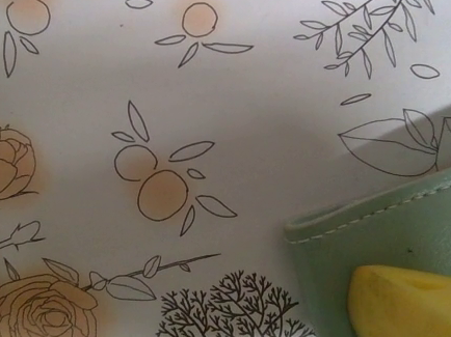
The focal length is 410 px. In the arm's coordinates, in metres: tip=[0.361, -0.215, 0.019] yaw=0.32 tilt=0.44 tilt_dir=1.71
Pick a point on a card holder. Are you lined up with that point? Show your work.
Card holder: pixel (428, 212)
Where the gripper would land: (178, 275)
Gap right in the image ≈ 0.055 m
Gap up in the image ≈ 0.017 m
Image right, in the arm's axes = (cos(yaw), sin(yaw)) = (cos(0.32), sin(0.32)) = (0.949, 0.315)
Image up, in the arm's axes = (-sin(yaw), cos(yaw)) = (-0.315, 0.949)
Move = gap right × image right + gap up × image up = 0.055 × (0.949, 0.315) + 0.017 × (-0.315, 0.949) = (0.047, 0.033) m
New position = tip + move = (0.361, -0.215) + (0.047, 0.033) = (0.408, -0.182) m
Distance to move = √(0.047² + 0.033²) = 0.057 m
Lined up (within 0.02 m)? 0.057 ≥ 0.02, so no
